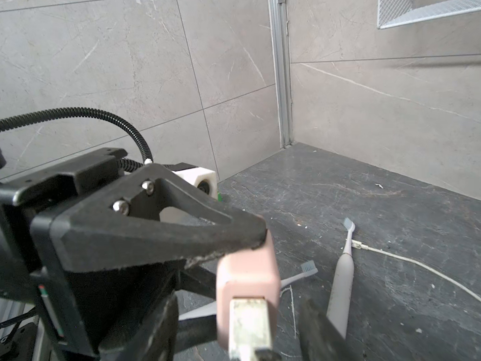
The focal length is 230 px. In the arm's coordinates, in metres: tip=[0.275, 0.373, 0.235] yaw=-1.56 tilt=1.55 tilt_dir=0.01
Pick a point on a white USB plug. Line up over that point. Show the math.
White USB plug: at (249, 321)
Spot straight below the gripper: (242, 306)
Error right in the image: about 0.004 m
Error up in the image: about -0.010 m
Image right, in the arm's axes = (cos(yaw), sin(yaw)) = (cos(-1.56), sin(-1.56)) = (0.011, -1.000)
Image up, in the arm's axes = (-sin(yaw), cos(yaw)) = (1.000, 0.011)
Move = error right * image right + error up * image up = 0.004 * (0.011, -1.000) + (-0.010) * (1.000, 0.011) = (-0.010, -0.004) m
New position = tip + move = (0.275, 0.373) + (-0.010, -0.004) = (0.265, 0.369) m
Distance to move = sqrt((-0.010)^2 + (-0.004)^2) = 0.011 m
Lined up before moving (within 0.02 m)? 0.011 < 0.02, so yes
